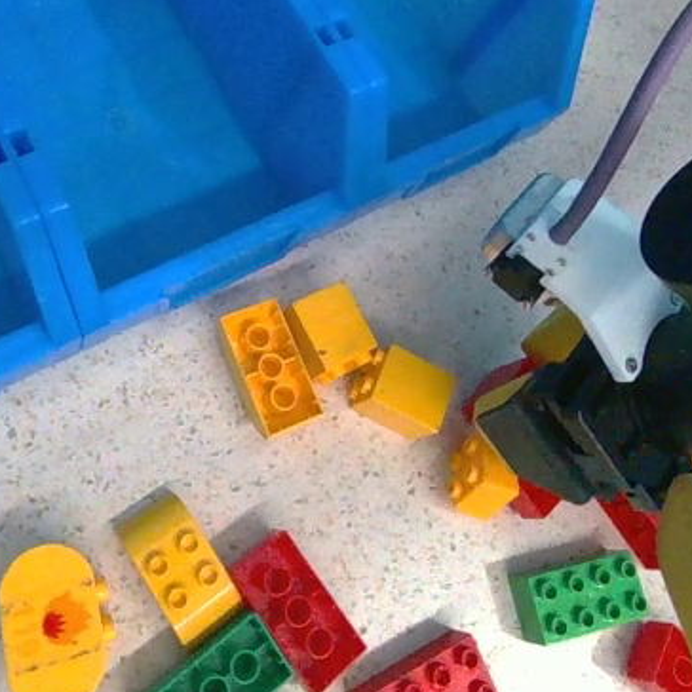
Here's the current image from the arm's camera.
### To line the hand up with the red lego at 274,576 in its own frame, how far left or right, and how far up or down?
The alignment correction needed for the red lego at 274,576 in the gripper's own frame is 6 millimetres to the left and 218 millimetres down.

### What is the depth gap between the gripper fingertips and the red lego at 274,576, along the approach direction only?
164 millimetres or so.

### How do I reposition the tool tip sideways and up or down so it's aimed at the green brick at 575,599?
Move the gripper 144 millimetres to the right and 252 millimetres down.

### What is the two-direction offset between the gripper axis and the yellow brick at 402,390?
The alignment correction needed for the yellow brick at 402,390 in the gripper's own frame is 57 millimetres to the right and 161 millimetres down.

